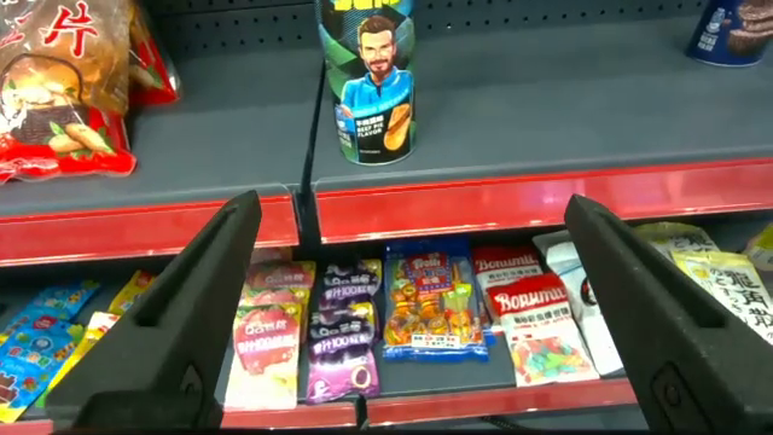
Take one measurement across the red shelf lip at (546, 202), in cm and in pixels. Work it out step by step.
Real size ~ 4.0 cm
Edge pixels: (544, 174), (548, 225)
Apparent size = sqrt((548 - 544)**2 + (225 - 174)**2) = 51 px
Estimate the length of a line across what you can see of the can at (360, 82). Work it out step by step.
Real size ~ 5.9 cm
Edge pixels: (329, 82), (413, 82)
Apparent size = 413 - 329 = 84 px
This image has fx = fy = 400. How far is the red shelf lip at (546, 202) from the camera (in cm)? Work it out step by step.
Distance = focal length * real size / apparent size = 400 * 4.0 / 51 = 31.4 cm
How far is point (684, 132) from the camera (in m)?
0.319
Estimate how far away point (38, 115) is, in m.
0.319
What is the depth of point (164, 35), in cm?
49.5
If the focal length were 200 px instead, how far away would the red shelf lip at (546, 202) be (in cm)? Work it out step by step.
Distance = focal length * real size / apparent size = 200 * 4.0 / 51 = 15.7 cm
